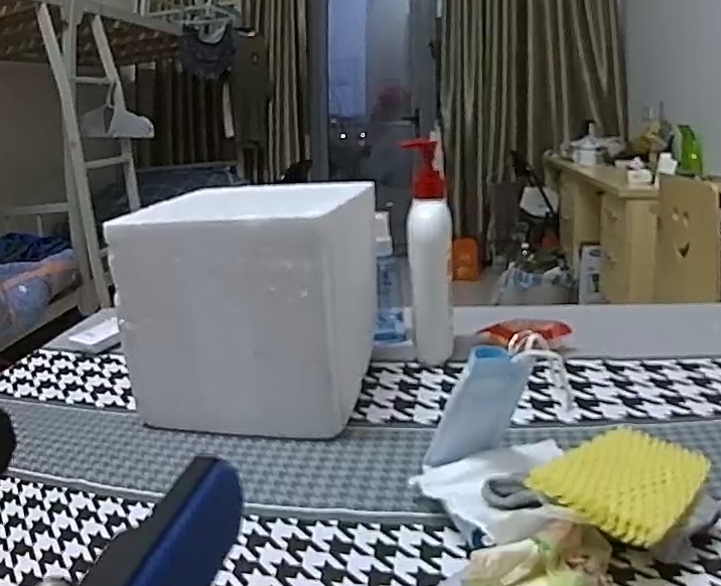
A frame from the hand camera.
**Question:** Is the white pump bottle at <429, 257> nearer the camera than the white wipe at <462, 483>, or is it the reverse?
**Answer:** The white wipe

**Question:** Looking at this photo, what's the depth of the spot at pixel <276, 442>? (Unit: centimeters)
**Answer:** 44 centimeters

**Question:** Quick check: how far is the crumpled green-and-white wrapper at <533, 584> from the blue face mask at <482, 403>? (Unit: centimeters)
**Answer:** 14 centimeters

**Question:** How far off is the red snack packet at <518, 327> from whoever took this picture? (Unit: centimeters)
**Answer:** 57 centimeters

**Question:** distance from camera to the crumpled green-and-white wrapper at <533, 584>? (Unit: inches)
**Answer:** 9 inches

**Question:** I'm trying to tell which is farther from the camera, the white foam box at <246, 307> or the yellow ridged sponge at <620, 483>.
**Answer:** The white foam box

